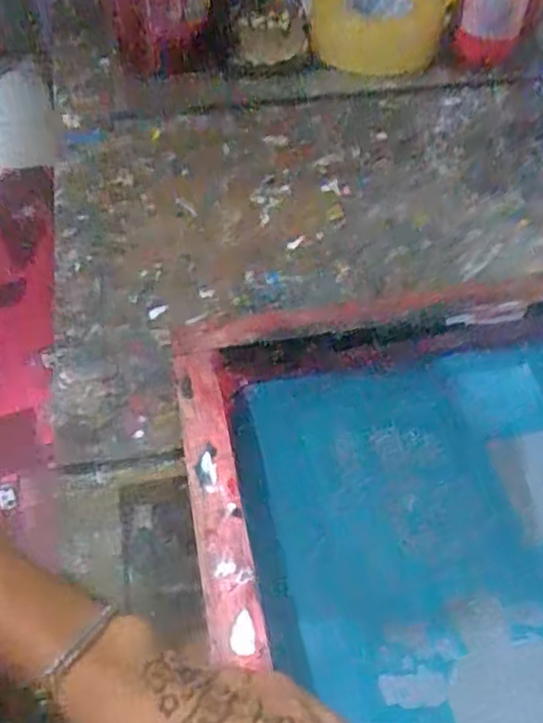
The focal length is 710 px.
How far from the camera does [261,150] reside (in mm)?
701

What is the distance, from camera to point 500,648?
415 millimetres

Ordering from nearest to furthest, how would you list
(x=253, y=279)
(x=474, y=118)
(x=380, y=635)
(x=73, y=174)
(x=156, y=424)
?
(x=380, y=635) → (x=156, y=424) → (x=253, y=279) → (x=73, y=174) → (x=474, y=118)

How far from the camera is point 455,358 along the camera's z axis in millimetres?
534

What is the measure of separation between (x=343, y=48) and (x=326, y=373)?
0.42 metres

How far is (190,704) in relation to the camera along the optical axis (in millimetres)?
301

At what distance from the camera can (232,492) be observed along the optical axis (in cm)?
42.6

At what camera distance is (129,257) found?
60.8 cm

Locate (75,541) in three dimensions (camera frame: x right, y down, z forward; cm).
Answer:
(-12.7, 11.6, 45.8)

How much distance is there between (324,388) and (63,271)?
0.25 meters

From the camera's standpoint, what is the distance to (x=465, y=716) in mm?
389

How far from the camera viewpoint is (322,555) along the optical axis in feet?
1.50

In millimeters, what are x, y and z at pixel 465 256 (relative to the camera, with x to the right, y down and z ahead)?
(168, -91, 622)

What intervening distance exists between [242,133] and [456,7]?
295mm

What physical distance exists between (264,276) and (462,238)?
0.18 m

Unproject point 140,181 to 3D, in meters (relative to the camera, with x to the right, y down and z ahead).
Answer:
(-0.123, -0.169, 0.658)

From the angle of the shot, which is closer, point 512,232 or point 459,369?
point 459,369

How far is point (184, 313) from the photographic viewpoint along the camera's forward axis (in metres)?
0.57

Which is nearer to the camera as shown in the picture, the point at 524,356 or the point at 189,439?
the point at 189,439

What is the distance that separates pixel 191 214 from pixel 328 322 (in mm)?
209

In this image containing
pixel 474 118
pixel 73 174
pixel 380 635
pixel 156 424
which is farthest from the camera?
pixel 474 118

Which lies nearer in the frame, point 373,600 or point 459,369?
point 373,600

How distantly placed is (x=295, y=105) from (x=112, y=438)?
0.42 metres
